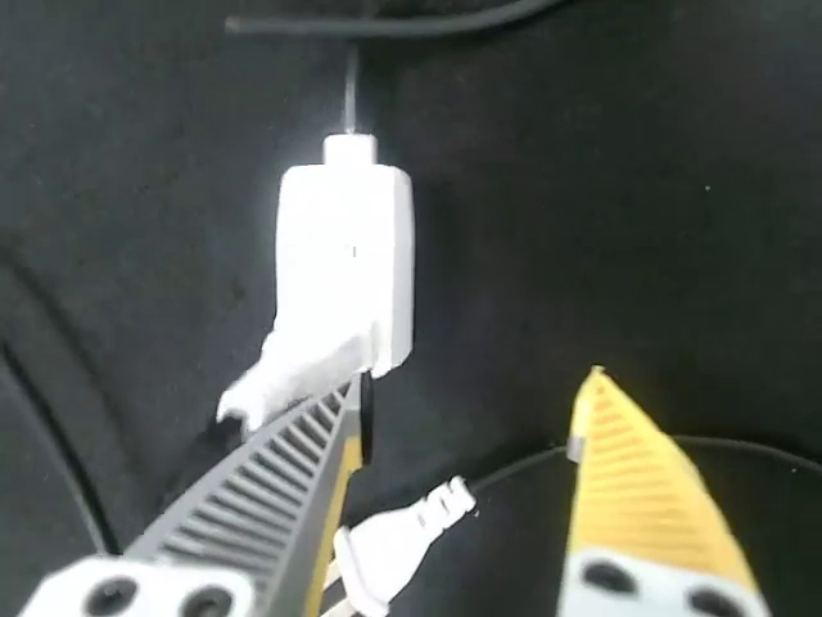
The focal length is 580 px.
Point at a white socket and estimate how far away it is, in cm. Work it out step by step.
Pixel: (348, 270)
Endpoints: (344, 339), (346, 135)
Apparent size = sqrt((346 - 344)^2 + (339 - 135)^2) = 204 px
True size ≈ 4.8 cm
Depth = focal length * true size / apparent size = 580 * 4.8 / 204 = 13.6 cm
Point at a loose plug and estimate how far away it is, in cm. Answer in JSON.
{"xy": [400, 546], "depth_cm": 15.5}
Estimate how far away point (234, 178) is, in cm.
16.0
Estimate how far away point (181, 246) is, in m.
0.163
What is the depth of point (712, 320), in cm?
15.3
